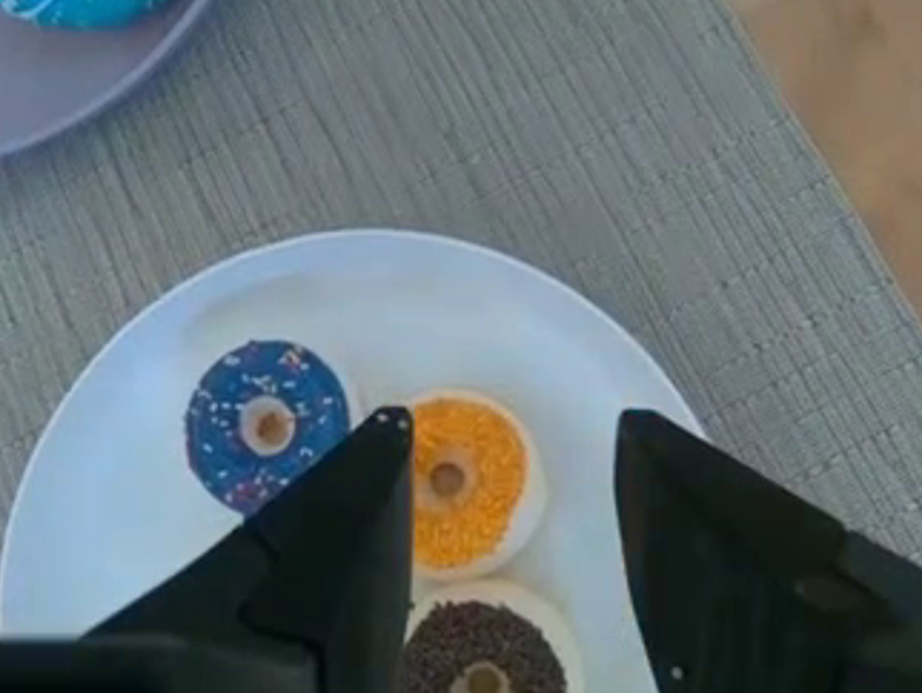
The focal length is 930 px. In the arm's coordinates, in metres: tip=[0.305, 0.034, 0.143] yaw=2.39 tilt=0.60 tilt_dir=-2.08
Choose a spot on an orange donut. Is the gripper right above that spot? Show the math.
Orange donut: at (468, 479)
Going straight down, the gripper lands at: (563, 501)
Error right in the picture: about -0.024 m
Error up in the picture: about 0.005 m
Picture right, in the arm's axes = (cos(yaw), sin(yaw)) = (cos(2.39), sin(2.39)) = (-0.731, 0.683)
Picture up, in the arm's axes = (-sin(yaw), cos(yaw)) = (-0.683, -0.731)
Move = error right * picture right + error up * picture up = -0.024 * (-0.731, 0.683) + 0.005 * (-0.683, -0.731) = (0.014, -0.020) m
Goal = tip + move = (0.305, 0.034) + (0.014, -0.020) = (0.319, 0.014) m
Distance to move = sqrt(0.014^2 + (-0.020)^2) = 0.024 m
Lined up (within 0.02 m)? 0.024 >= 0.02, so no
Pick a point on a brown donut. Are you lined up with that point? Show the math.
Brown donut: at (482, 691)
Going straight down, the gripper lands at: (563, 501)
Error right in the picture: about -0.021 m
Error up in the picture: about -0.045 m
Picture right, in the arm's axes = (cos(yaw), sin(yaw)) = (cos(2.39), sin(2.39)) = (-0.731, 0.683)
Picture up, in the arm's axes = (-sin(yaw), cos(yaw)) = (-0.683, -0.731)
Move = error right * picture right + error up * picture up = -0.021 * (-0.731, 0.683) + (-0.045) * (-0.683, -0.731) = (0.046, 0.019) m
Goal = tip + move = (0.305, 0.034) + (0.046, 0.019) = (0.351, 0.053) m
Distance to move = sqrt(0.046^2 + 0.019^2) = 0.050 m
Lined up (within 0.02 m)? 0.050 >= 0.02, so no
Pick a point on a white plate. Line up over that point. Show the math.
White plate: at (95, 511)
Going straight down, the gripper lands at: (563, 501)
Error right in the picture: about -0.131 m
Error up in the picture: about -0.003 m
Picture right, in the arm's axes = (cos(yaw), sin(yaw)) = (cos(2.39), sin(2.39)) = (-0.731, 0.683)
Picture up, in the arm's axes = (-sin(yaw), cos(yaw)) = (-0.683, -0.731)
Move = error right * picture right + error up * picture up = -0.131 * (-0.731, 0.683) + (-0.003) * (-0.683, -0.731) = (0.098, -0.087) m
Goal = tip + move = (0.305, 0.034) + (0.098, -0.087) = (0.403, -0.053) m
Distance to move = sqrt(0.098^2 + (-0.087)^2) = 0.131 m
Lined up already (within 0.02 m)? 0.131 >= 0.02, so no
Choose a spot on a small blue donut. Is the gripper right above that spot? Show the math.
Small blue donut: at (270, 419)
Going straight down, the gripper lands at: (563, 501)
Error right in the picture: about -0.077 m
Error up in the picture: about 0.021 m
Picture right, in the arm's axes = (cos(yaw), sin(yaw)) = (cos(2.39), sin(2.39)) = (-0.731, 0.683)
Picture up, in the arm's axes = (-sin(yaw), cos(yaw)) = (-0.683, -0.731)
Move = error right * picture right + error up * picture up = -0.077 * (-0.731, 0.683) + 0.021 * (-0.683, -0.731) = (0.042, -0.068) m
Goal = tip + move = (0.305, 0.034) + (0.042, -0.068) = (0.347, -0.034) m
Distance to move = sqrt(0.042^2 + (-0.068)^2) = 0.080 m
Lined up (within 0.02 m)? 0.080 >= 0.02, so no
